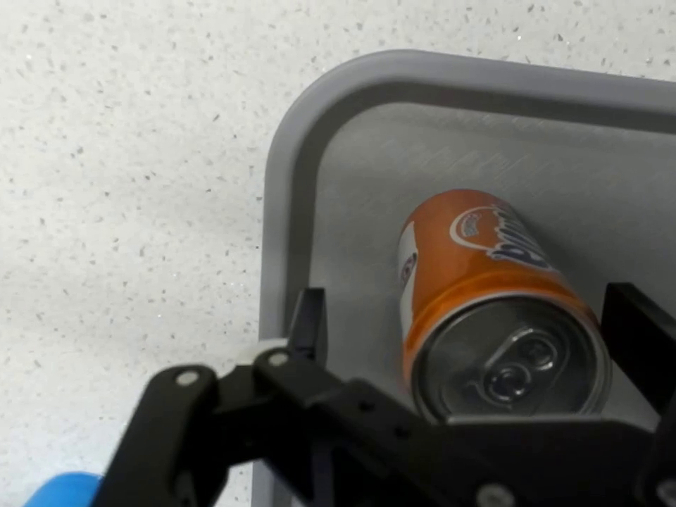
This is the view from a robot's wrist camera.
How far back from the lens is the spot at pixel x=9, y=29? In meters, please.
0.220 m.
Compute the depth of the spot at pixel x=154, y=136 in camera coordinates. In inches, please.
9.1 in.
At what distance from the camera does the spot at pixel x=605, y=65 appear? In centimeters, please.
20.3 cm.
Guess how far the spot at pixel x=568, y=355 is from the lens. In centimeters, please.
13.2 cm.
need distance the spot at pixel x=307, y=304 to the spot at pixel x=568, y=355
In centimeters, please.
7.2 cm.
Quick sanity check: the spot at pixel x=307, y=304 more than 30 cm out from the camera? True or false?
False.
